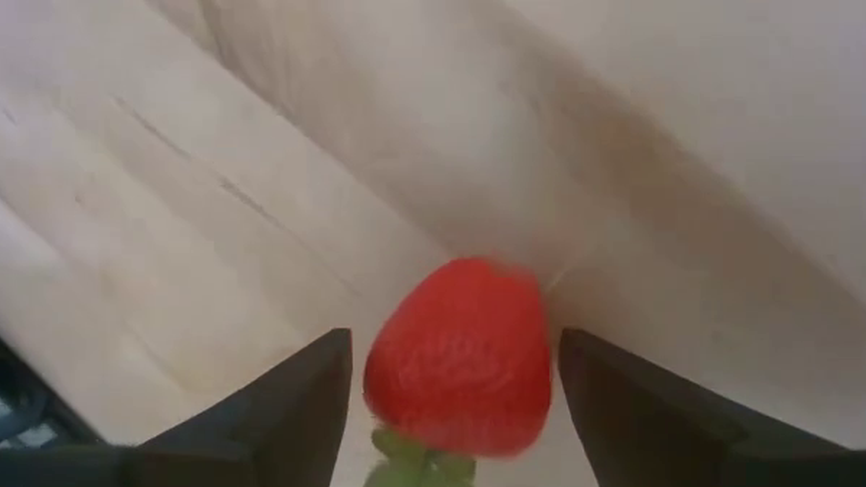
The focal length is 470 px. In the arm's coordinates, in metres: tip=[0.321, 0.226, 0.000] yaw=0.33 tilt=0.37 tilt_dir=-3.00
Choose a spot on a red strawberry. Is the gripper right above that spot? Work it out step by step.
Red strawberry: at (459, 354)
Going straight down, the gripper lands at: (463, 343)
Offset right in the picture ~ 0.004 m
Offset up in the picture ~ 0.004 m
Picture right, in the arm's axes = (cos(yaw), sin(yaw)) = (cos(0.33), sin(0.33)) = (0.946, 0.324)
Picture up, in the arm's axes = (-sin(yaw), cos(yaw)) = (-0.324, 0.946)
Move = offset right * picture right + offset up * picture up = 0.004 * (0.946, 0.324) + 0.004 * (-0.324, 0.946) = (0.002, 0.005) m
Target = tip + move = (0.321, 0.226) + (0.002, 0.005) = (0.323, 0.231) m
Length of the move = sqrt(0.002**2 + 0.005**2) = 0.005 m
Lined up (within 0.02 m)? 0.005 < 0.02, so yes
